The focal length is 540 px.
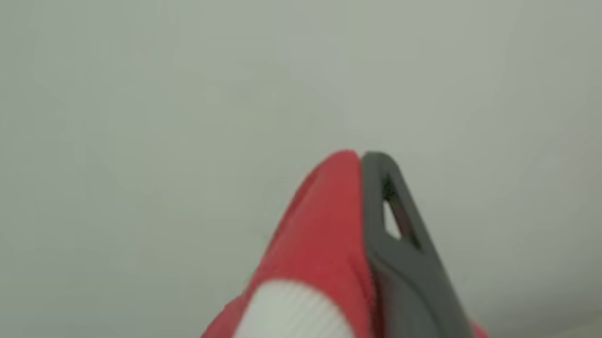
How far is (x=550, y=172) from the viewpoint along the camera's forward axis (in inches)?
26.15

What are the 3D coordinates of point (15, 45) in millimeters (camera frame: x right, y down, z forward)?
(-218, -94, 419)

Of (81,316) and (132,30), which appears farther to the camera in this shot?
(81,316)

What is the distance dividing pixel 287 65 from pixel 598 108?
16.00 inches

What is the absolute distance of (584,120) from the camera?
641mm

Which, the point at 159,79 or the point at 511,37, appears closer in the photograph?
the point at 159,79

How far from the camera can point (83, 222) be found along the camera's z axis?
50.9 cm

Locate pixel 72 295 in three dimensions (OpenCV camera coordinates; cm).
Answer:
(-21.2, 11.5, 54.1)

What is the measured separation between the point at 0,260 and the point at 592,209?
69.1cm

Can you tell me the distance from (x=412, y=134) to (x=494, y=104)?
0.105m

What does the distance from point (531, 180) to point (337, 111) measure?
0.941 ft

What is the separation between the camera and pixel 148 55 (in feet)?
1.483

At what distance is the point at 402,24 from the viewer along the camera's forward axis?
50.8cm

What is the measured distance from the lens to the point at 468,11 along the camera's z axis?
52.3cm

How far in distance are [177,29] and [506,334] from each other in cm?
62.5

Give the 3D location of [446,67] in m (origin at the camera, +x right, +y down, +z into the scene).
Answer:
(0.149, -0.104, 0.546)

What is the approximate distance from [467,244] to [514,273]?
0.108 metres

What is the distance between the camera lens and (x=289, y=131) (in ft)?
1.728

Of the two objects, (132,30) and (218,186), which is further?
(218,186)

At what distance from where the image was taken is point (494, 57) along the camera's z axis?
55.9 centimetres

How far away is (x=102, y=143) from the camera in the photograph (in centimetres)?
47.8
